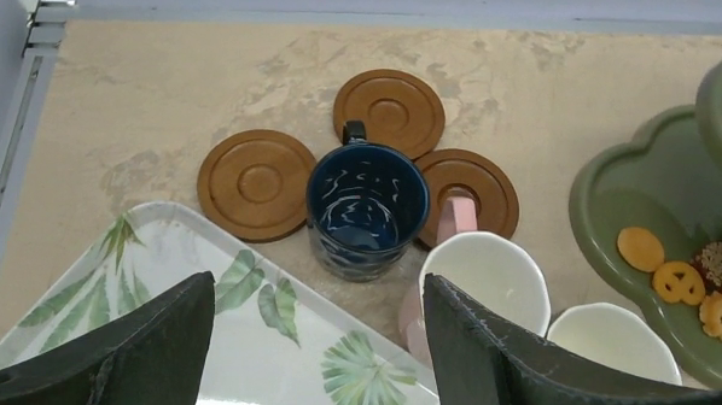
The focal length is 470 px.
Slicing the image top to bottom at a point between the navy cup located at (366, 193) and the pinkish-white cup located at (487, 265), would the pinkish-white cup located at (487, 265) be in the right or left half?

right

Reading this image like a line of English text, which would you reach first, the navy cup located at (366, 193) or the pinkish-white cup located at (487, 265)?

the navy cup

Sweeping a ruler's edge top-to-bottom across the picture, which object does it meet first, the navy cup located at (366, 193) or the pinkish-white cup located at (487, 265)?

the navy cup

